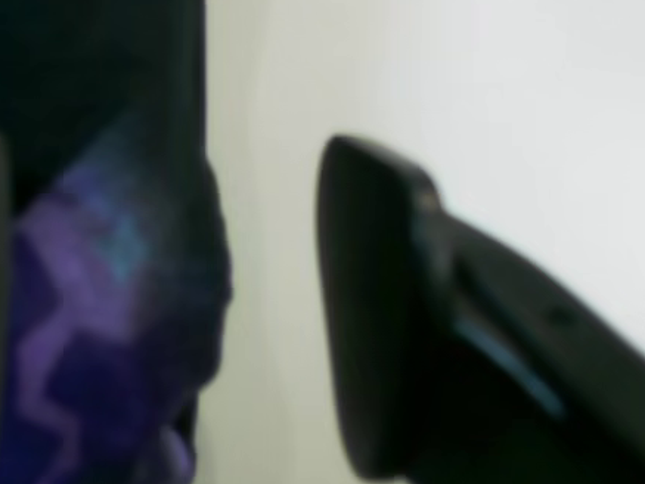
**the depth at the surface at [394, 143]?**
17.9 centimetres

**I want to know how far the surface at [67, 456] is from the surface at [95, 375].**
1.3 centimetres

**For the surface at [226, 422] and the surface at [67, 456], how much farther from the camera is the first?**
5.7 centimetres

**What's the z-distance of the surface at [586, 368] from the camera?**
7.4 centimetres

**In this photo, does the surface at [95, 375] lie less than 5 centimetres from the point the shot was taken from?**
No

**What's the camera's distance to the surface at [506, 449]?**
7.9 centimetres

